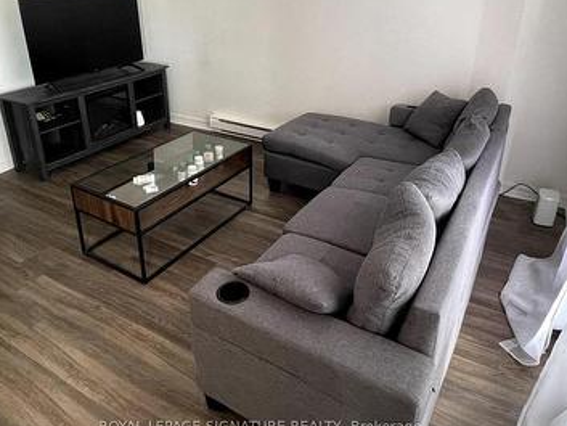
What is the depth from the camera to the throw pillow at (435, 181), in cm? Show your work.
Edges: (417, 190), (460, 156)
Physical span across the line of sight ≈ 21.1 cm
Span in pixels = sqrt((460 - 417)^2 + (190 - 156)^2) = 55 px
Focal length ≈ 440 px
Distance from the camera = focal length * physical span / span in pixels = 440 * 21.1 / 55 = 168.8 cm
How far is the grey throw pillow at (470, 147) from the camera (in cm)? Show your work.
Edges: (489, 125), (464, 169)
Physical span across the line of sight ≈ 24.8 cm
Span in pixels = sqrt((489 - 464)^2 + (169 - 125)^2) = 51 px
Distance from the camera = focal length * physical span / span in pixels = 440 * 24.8 / 51 = 214.0 cm
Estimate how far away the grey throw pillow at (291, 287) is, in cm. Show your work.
Edges: (236, 267), (340, 310)
Physical span across the line of sight ≈ 36.7 cm
Span in pixels = sqrt((340 - 236)^2 + (310 - 267)^2) = 113 px
Distance from the camera = focal length * physical span / span in pixels = 440 * 36.7 / 113 = 142.9 cm
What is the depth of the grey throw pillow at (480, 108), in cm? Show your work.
Edges: (456, 124), (495, 92)
Physical span across the line of sight ≈ 30.6 cm
Span in pixels = sqrt((495 - 456)^2 + (124 - 92)^2) = 50 px
Distance from the camera = focal length * physical span / span in pixels = 440 * 30.6 / 50 = 269.3 cm
